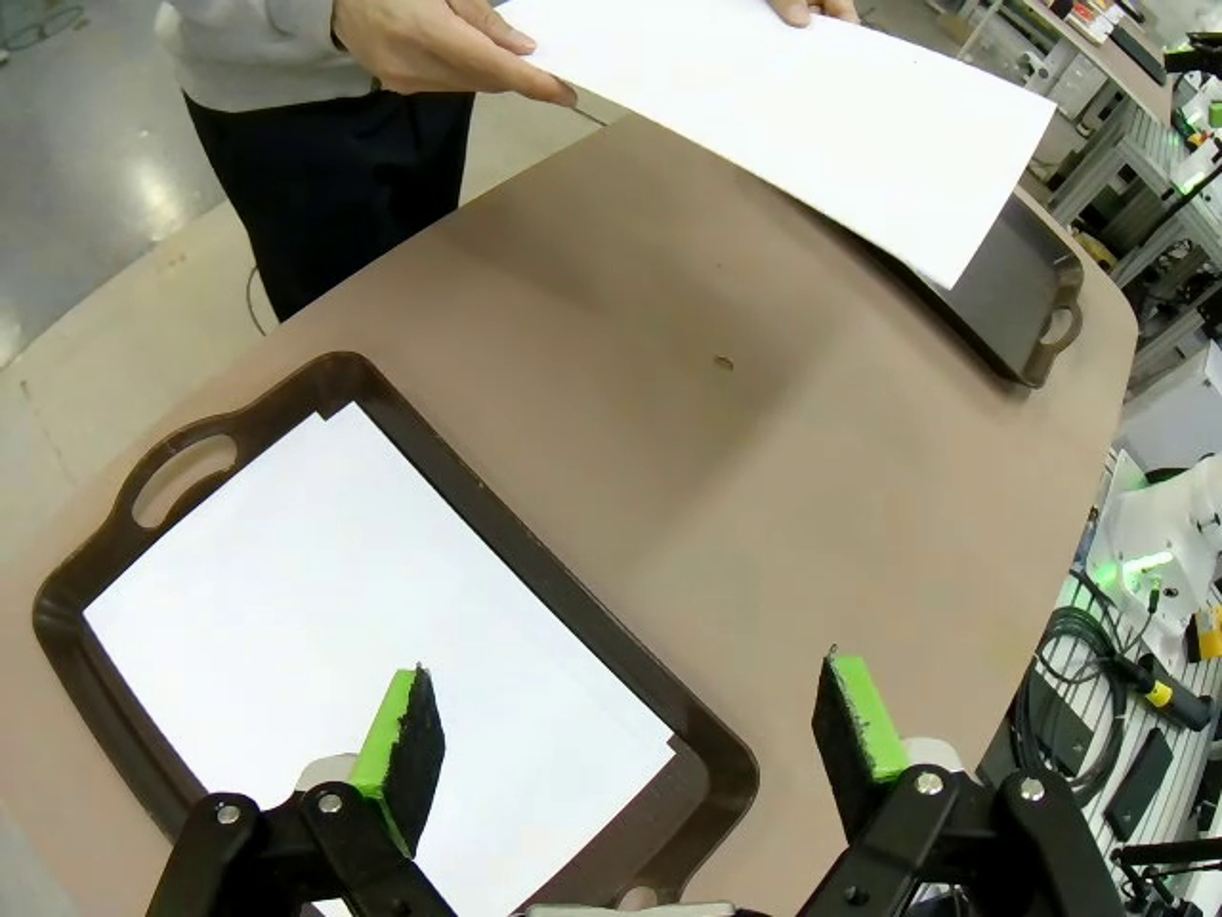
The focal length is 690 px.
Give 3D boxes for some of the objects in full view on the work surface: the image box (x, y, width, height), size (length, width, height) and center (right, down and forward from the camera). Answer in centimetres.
1. dark brown tray: [34, 353, 724, 553]; [42.6, 29.5, 2.2]; [-14.6, 13.9, 35.8] cm

